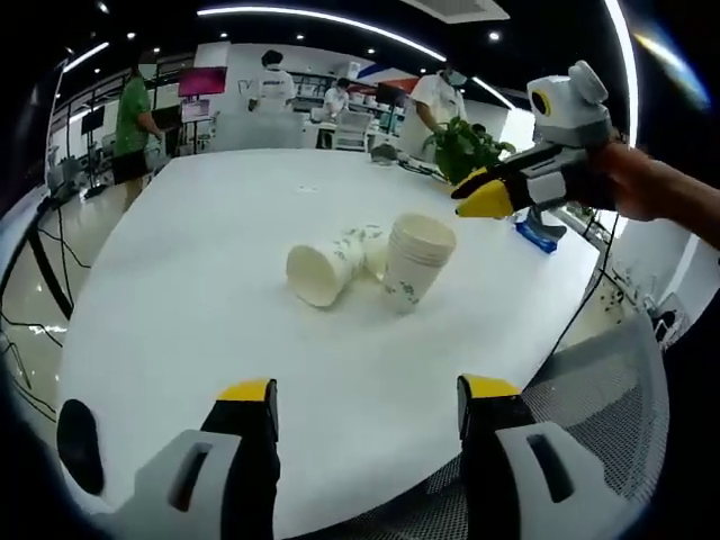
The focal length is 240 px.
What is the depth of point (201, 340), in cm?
19.8
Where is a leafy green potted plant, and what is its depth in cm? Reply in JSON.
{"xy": [466, 149], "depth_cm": 66.9}
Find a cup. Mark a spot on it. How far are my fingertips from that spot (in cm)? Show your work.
Where the fingertips would meet: pixel (362, 360), depth: about 12.4 cm
Cup: pixel (421, 246), depth: about 23.7 cm
Forward = object depth - fingertip depth = 23.7 - 12.4 = 11.3 cm
Right of the fingertips: about 5.7 cm
Down from the fingertips: about -7.3 cm
Total distance = sqrt(forward^2 + right^2 + down^2) = sqrt(11.3^2 + 5.7^2 + (-7.3)^2) = 14.6 cm
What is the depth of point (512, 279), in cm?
42.8
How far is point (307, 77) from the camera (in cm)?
313.7
